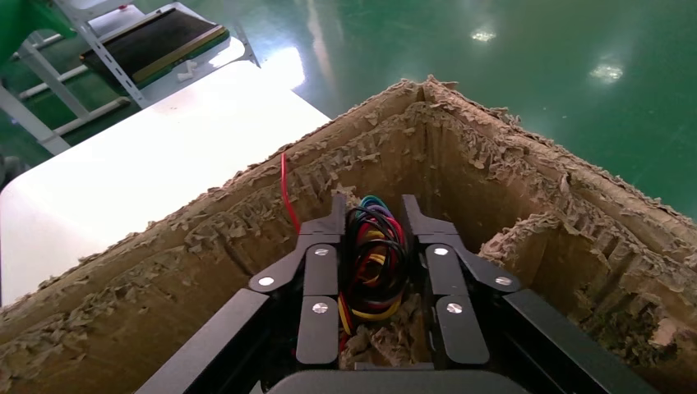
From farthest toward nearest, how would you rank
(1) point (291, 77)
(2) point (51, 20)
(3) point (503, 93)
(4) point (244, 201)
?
(1) point (291, 77) → (3) point (503, 93) → (2) point (51, 20) → (4) point (244, 201)

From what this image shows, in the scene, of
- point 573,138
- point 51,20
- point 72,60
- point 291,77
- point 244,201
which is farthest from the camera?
point 72,60

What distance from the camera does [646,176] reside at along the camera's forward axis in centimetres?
118.3

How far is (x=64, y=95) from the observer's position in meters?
1.958

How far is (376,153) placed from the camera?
0.220m

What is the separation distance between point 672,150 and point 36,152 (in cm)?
301.8

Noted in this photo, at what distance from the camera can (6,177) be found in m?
1.484

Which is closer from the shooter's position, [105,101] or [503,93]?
[503,93]

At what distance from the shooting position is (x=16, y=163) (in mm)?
1616

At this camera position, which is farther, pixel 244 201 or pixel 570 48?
pixel 570 48

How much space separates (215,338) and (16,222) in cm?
83.0

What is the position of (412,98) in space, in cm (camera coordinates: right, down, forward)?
(3.7, -6.3, 21.9)

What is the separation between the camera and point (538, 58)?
1.682 m

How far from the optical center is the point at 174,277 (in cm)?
19.1

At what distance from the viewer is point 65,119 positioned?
2203 mm

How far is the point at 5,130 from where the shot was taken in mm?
2293

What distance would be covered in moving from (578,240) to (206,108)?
768 millimetres

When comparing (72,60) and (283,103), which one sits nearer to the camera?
(283,103)

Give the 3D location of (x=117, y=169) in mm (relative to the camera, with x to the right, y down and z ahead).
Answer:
(-461, -63, 701)

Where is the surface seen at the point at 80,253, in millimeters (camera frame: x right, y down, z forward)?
(-442, 85, 579)

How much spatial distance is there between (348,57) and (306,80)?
0.937 feet

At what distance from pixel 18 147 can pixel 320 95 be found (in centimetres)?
184.7

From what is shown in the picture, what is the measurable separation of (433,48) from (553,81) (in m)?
0.656
